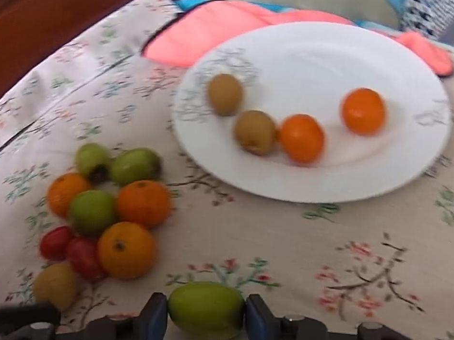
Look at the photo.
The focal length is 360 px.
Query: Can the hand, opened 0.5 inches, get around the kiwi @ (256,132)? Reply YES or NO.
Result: NO
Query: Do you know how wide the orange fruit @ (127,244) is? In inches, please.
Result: The orange fruit @ (127,244): about 1.3 inches.
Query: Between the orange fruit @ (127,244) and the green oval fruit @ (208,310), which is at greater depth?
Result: I think the orange fruit.
